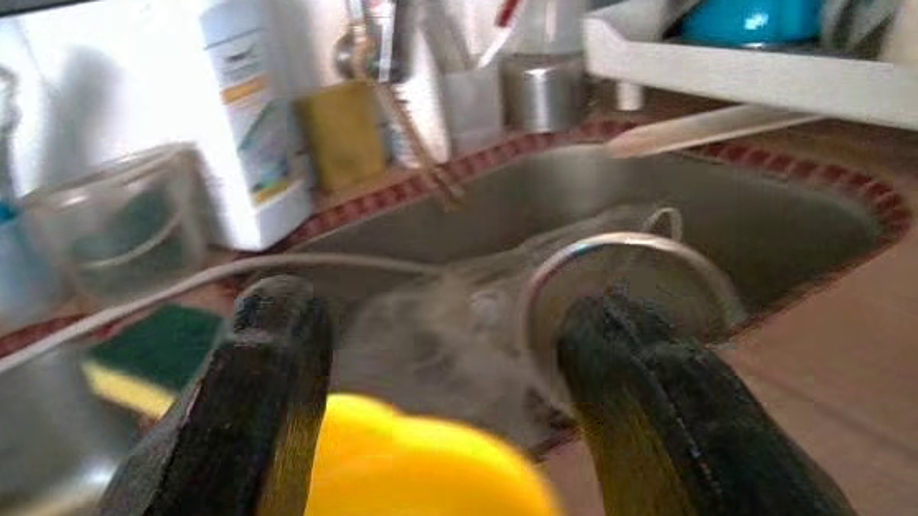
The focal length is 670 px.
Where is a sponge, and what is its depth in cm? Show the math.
Pixel: (145, 365)
Edges: (112, 400), (187, 308)
Size in the image = √((187 - 112)² + (400 - 308)²) = 119 px
True size ≈ 7.0 cm
Depth = focal length × true size / size in the image = 670 × 7.0 / 119 = 39.4 cm
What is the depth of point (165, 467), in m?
0.063
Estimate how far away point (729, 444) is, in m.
0.065
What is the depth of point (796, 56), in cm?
48.4
